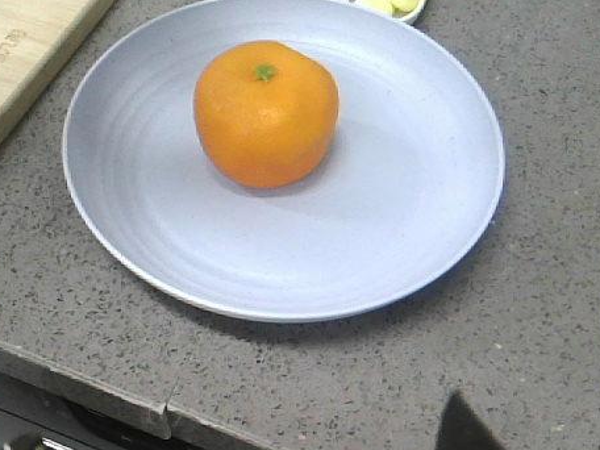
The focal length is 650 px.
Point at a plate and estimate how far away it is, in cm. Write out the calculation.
Location: (400, 198)
Edges: (63, 159), (503, 159)
Span in pixels = 503 - 63 = 440 px
True span ≈ 22.2 cm
Distance from the camera = focal length × true span / span in pixels = 650 × 22.2 / 440 = 32.8 cm
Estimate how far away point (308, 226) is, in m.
0.340
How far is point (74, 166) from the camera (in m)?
0.329
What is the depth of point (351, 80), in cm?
39.0
